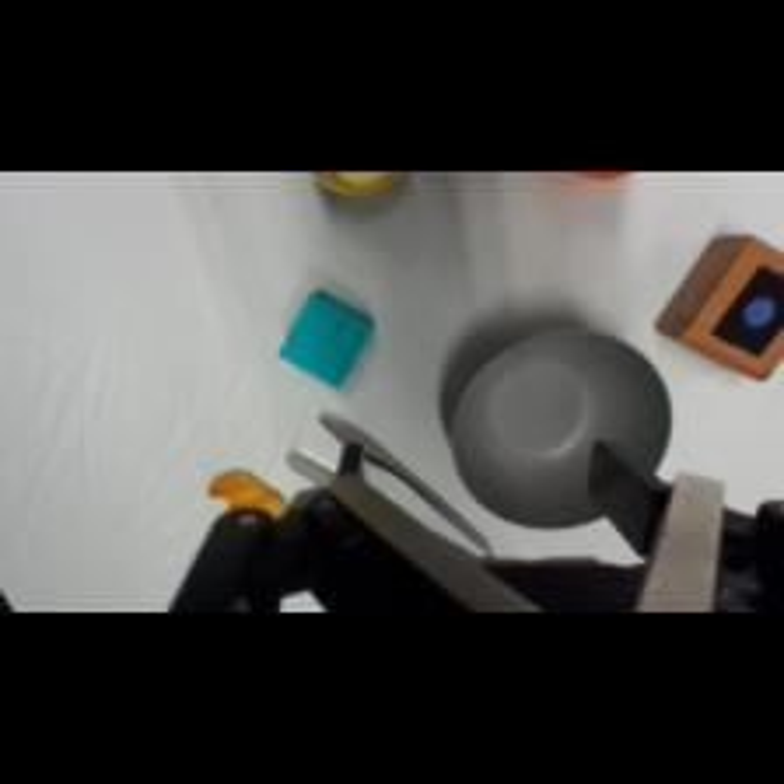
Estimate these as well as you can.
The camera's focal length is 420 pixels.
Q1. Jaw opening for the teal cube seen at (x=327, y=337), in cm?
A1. 5.4 centimeters

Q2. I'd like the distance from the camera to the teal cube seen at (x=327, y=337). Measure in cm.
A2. 33.0 centimeters

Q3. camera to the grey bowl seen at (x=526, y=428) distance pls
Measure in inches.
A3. 15.8 inches

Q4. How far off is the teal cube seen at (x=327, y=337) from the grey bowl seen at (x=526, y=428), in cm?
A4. 20.6 centimeters

